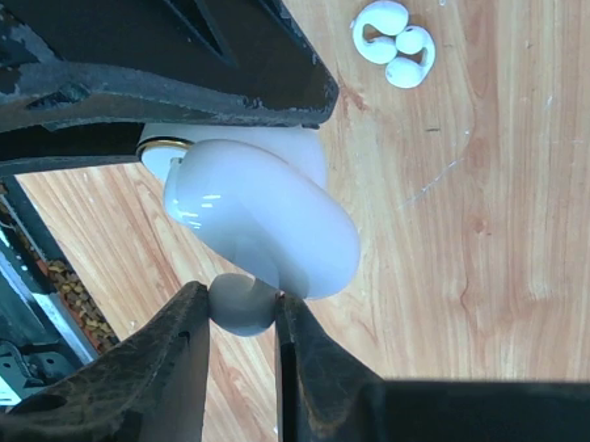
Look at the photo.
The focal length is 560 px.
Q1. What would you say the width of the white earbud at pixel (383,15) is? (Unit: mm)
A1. 19

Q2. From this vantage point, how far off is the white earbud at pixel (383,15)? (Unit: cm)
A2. 24.7

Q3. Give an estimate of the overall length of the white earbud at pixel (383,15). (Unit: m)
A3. 0.027

